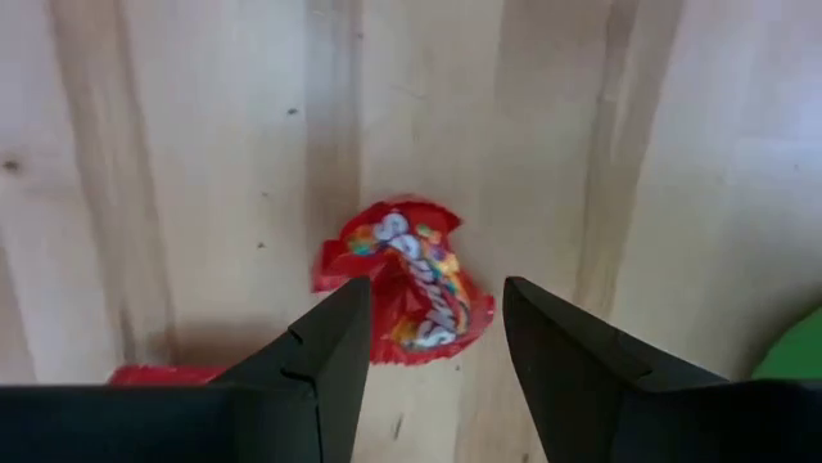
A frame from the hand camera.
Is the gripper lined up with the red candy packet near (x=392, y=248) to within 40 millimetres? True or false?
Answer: True
